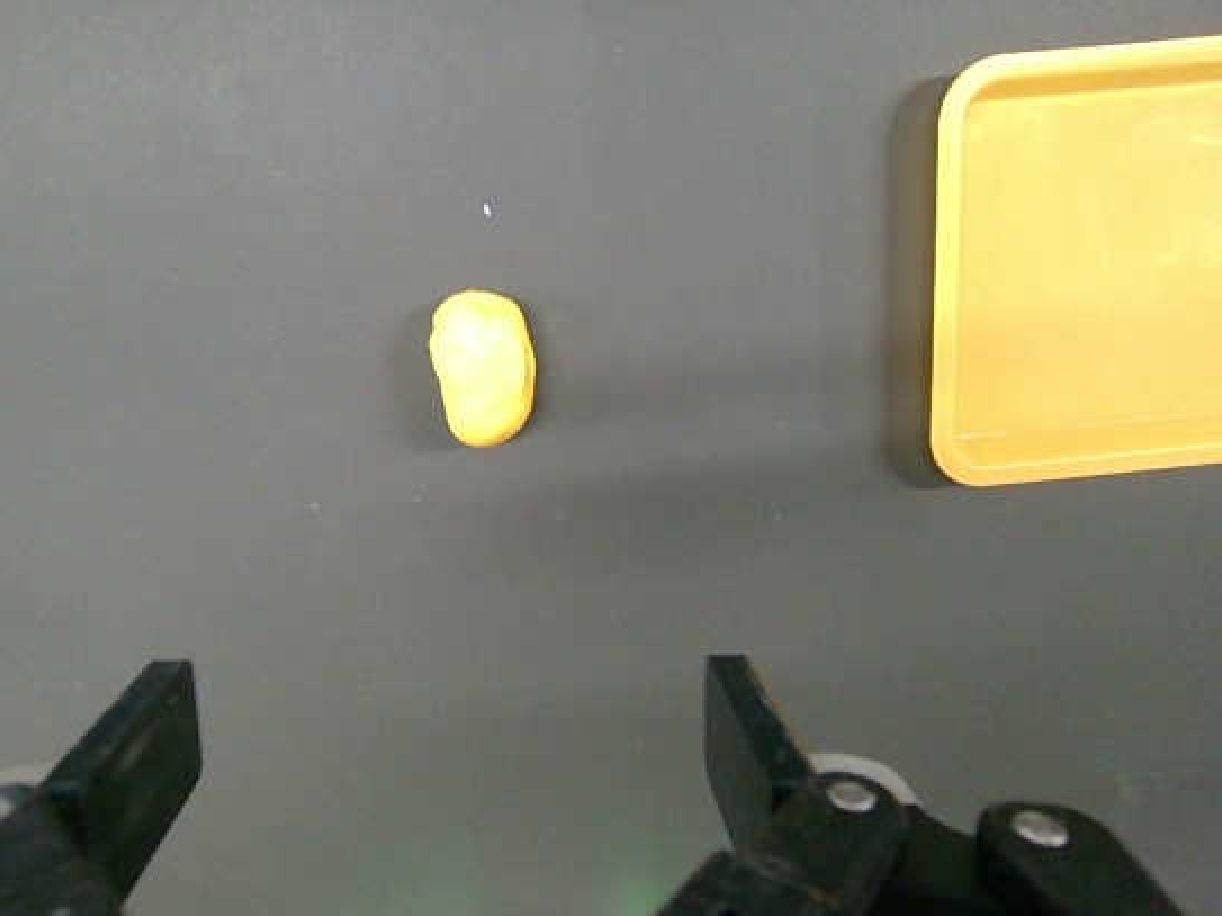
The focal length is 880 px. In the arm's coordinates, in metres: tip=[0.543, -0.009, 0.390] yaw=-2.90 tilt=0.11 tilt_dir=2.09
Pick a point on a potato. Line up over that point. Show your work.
Potato: pixel (484, 367)
Spot straight below the gripper: (471, 376)
Gap right in the picture ≈ 0.008 m
Gap up in the picture ≈ 0.004 m
Picture right, in the arm's axes = (cos(yaw), sin(yaw)) = (cos(-2.90), sin(-2.90)) = (-0.971, -0.239)
Picture up, in the arm's axes = (-sin(yaw), cos(yaw)) = (0.239, -0.971)
Move = gap right × picture right + gap up × picture up = 0.008 × (-0.971, -0.239) + 0.004 × (0.239, -0.971) = (-0.007, -0.006) m
Target = tip + move = (0.543, -0.009) + (-0.007, -0.006) = (0.536, -0.015) m
Distance to move = √((-0.007)² + (-0.006)²) = 0.009 m
Lined up before the move (within 0.02 m)? 0.009 < 0.02, so yes
